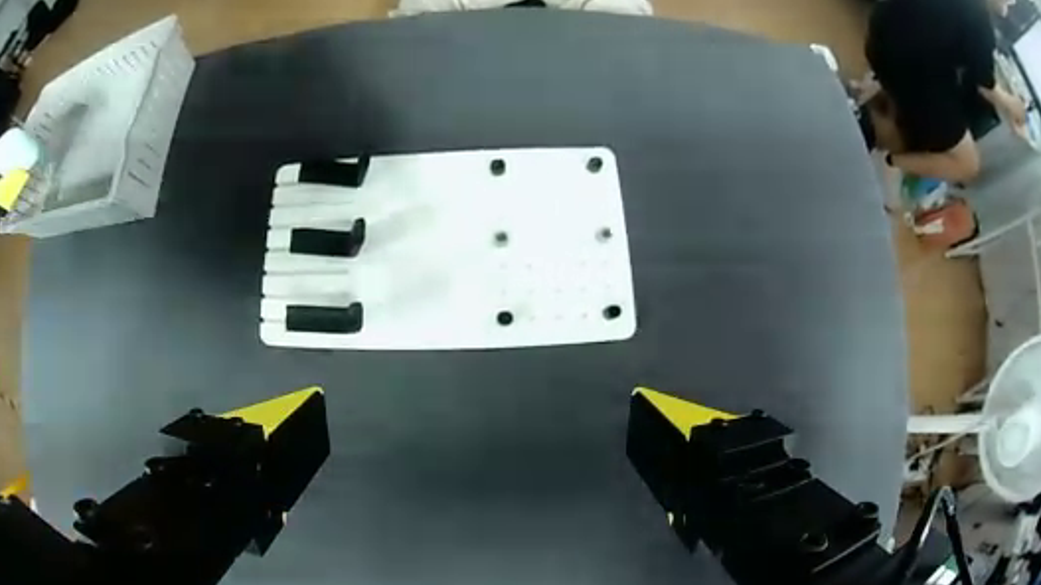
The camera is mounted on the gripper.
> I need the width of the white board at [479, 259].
Just about 0.16 m.
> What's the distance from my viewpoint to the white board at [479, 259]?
Around 0.32 m.
